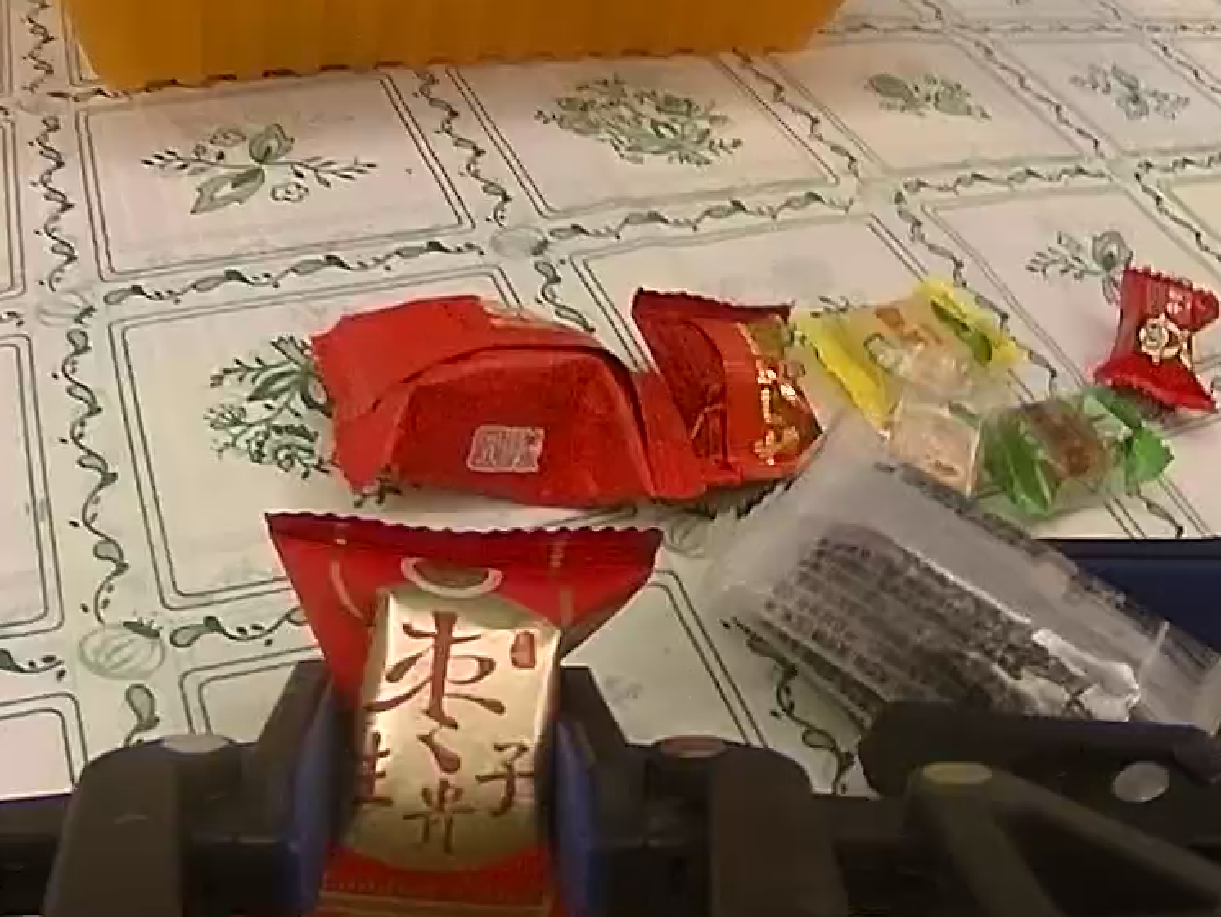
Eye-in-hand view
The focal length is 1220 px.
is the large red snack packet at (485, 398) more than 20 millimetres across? yes
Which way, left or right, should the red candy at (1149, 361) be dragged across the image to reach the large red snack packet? left
